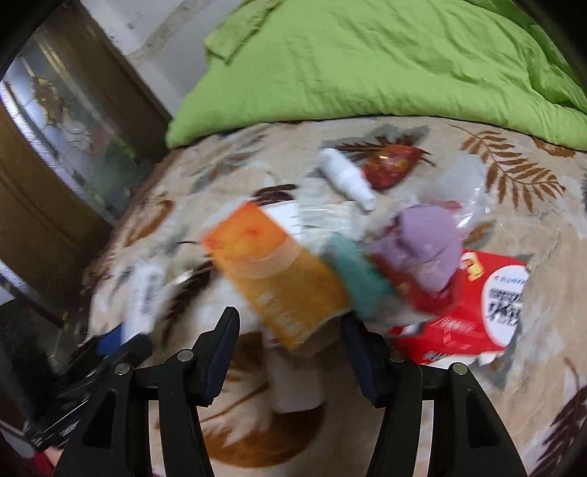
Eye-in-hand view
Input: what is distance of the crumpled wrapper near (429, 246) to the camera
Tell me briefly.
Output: Estimated at 3.3 in.
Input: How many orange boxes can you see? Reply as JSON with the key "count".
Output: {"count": 1}
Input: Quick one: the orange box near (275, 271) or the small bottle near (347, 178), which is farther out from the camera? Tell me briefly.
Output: The more distant is the small bottle.
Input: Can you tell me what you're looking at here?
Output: A pile of small items, including an orange box, a red packet and something fuzzy and purple, lies on a leaf-patterned cover with a bright green cloth behind it.
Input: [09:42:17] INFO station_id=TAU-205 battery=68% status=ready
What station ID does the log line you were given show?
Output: The station ID is TAU-205.
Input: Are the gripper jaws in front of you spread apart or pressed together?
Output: Spread apart
